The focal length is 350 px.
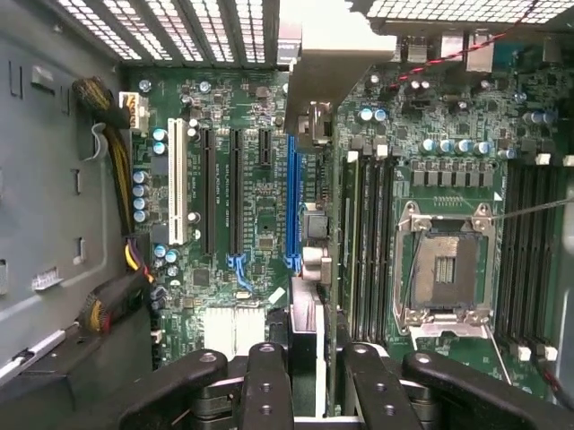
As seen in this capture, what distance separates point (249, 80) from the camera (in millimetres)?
249

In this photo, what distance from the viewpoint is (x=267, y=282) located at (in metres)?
0.262

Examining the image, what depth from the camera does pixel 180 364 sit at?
98 millimetres

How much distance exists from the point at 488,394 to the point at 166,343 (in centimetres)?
23.2

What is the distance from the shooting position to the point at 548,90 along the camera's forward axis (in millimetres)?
258

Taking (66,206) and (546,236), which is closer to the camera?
(66,206)

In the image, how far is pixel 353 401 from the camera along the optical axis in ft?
0.288

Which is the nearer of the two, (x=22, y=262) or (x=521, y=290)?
(x=22, y=262)

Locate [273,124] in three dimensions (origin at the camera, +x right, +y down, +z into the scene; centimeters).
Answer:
(-0.9, -6.8, 25.3)

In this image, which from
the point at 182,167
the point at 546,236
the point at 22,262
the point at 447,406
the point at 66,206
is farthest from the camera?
the point at 546,236

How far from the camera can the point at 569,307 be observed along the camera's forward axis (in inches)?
10.39

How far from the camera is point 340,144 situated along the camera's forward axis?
10.05 inches

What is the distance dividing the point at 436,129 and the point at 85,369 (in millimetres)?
261

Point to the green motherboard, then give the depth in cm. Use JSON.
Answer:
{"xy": [256, 224], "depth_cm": 25.8}

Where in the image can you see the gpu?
[304,296]

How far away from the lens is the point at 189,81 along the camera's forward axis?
0.247m

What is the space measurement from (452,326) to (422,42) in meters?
0.203

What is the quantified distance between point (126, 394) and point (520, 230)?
0.920 feet

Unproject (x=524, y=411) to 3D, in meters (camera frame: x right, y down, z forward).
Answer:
(0.053, 0.043, 0.077)
